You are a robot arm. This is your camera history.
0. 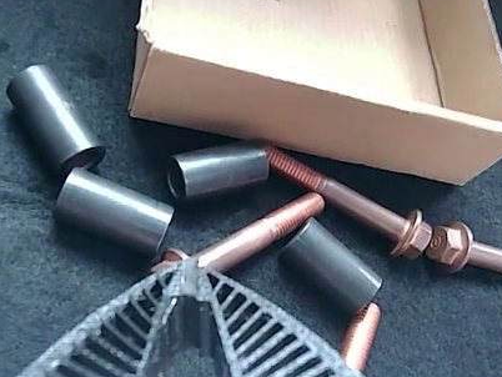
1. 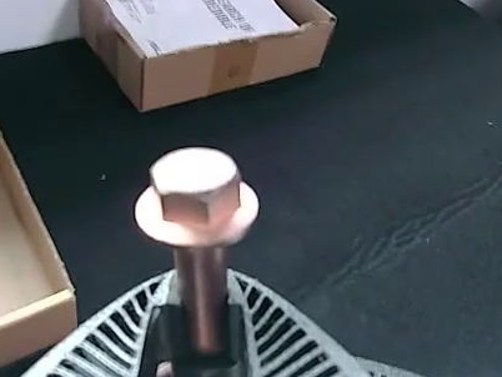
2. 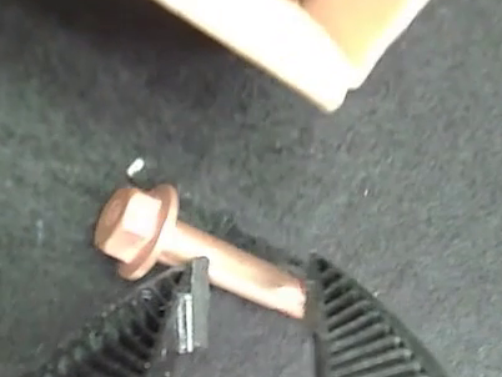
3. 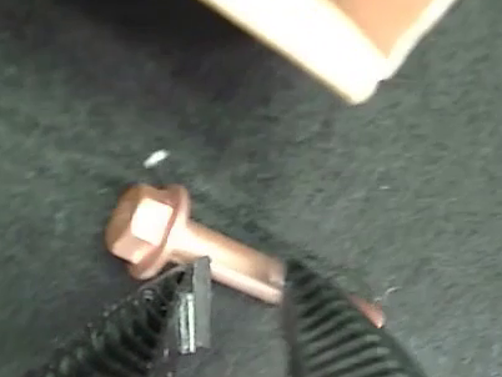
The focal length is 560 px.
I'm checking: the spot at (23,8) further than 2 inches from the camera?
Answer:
yes
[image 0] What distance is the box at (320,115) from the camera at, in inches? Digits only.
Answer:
7.8
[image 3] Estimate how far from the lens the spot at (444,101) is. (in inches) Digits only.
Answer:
4.5
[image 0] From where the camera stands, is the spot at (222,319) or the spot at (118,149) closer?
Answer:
spot at (222,319)
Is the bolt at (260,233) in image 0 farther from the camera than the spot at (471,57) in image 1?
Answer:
no
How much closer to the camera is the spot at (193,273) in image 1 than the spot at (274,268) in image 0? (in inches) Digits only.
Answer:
3.3
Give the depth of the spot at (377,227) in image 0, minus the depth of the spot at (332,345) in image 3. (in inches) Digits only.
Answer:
4.3
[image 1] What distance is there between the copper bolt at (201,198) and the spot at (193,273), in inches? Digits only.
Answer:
0.7
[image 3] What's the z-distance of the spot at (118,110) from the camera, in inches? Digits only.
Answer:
4.5
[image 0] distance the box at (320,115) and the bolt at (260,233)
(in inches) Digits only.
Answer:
1.9
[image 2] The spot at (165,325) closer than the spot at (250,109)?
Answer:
yes
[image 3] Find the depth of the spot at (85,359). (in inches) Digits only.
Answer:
3.5
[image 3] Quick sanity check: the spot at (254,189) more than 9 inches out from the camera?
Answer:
no
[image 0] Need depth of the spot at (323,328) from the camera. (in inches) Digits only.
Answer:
7.4
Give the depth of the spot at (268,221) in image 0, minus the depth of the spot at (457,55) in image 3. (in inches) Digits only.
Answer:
3.1
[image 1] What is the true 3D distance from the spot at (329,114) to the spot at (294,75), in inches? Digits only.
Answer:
2.2
